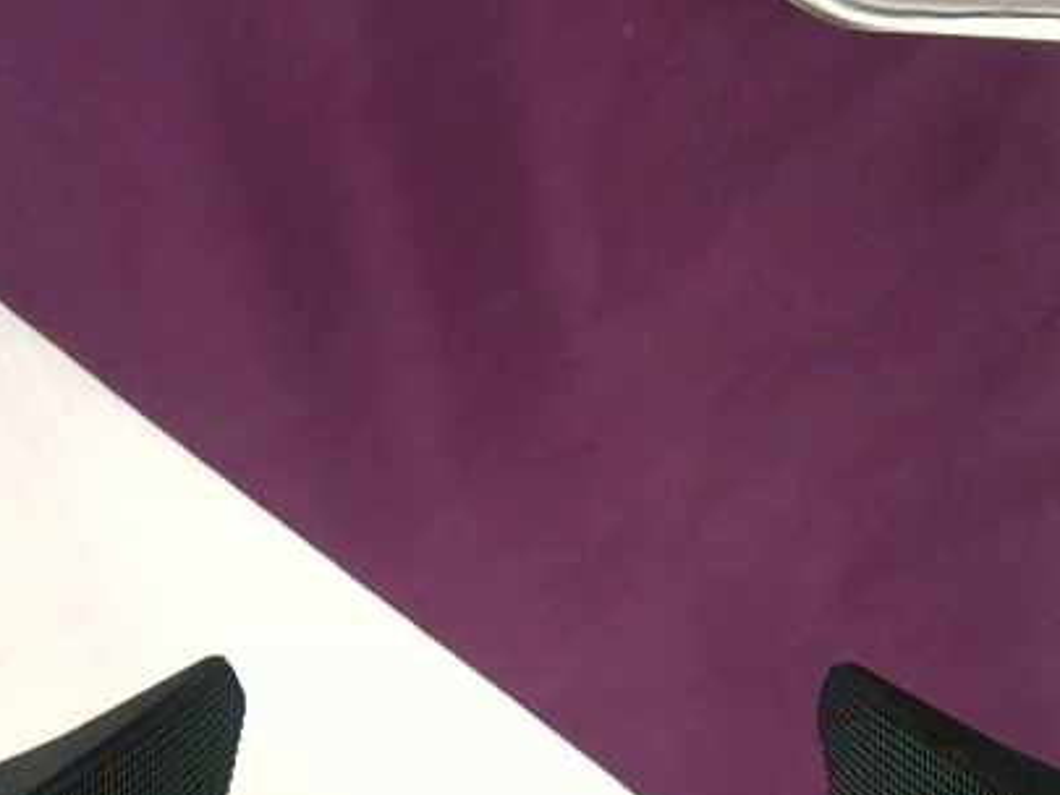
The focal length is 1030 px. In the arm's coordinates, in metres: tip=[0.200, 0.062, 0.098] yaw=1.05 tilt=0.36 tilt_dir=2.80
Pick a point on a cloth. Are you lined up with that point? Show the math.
Cloth: pixel (707, 343)
Spot straight below the gripper: (559, 439)
Error right in the image ≈ 0.031 m
Error up in the image ≈ 0.024 m
Image right, in the arm's axes = (cos(yaw), sin(yaw)) = (cos(1.05), sin(1.05)) = (0.498, 0.867)
Image up, in the arm's axes = (-sin(yaw), cos(yaw)) = (-0.867, 0.498)
Move = error right × image right + error up × image up = 0.031 × (0.498, 0.867) + 0.024 × (-0.867, 0.498) = (-0.005, 0.039) m
Target = tip + move = (0.200, 0.062) + (-0.005, 0.039) = (0.195, 0.101) m
Distance to move = √((-0.005)² + 0.039²) = 0.039 m
Lined up (within 0.02 m)? 0.039 ≥ 0.02, so no
